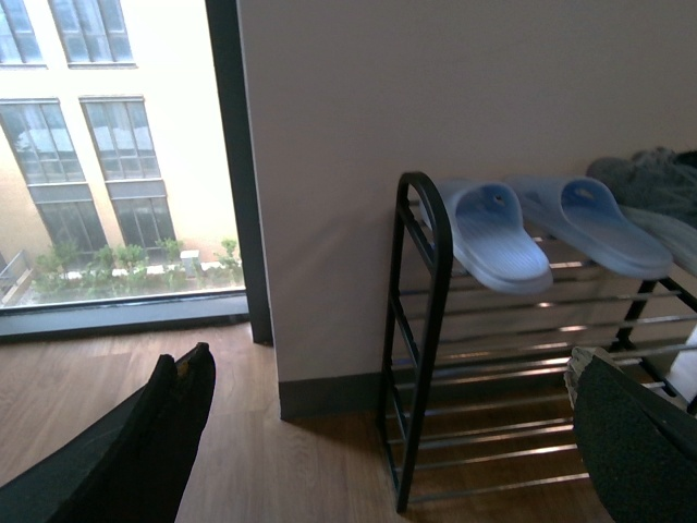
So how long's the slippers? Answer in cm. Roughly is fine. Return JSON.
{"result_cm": 20}

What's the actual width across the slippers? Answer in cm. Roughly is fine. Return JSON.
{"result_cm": 8}

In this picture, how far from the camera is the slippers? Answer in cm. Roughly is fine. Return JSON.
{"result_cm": 50}

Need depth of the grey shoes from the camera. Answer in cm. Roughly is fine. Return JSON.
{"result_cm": 52}

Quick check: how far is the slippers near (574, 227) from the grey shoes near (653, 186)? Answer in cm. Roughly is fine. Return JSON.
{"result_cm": 12}

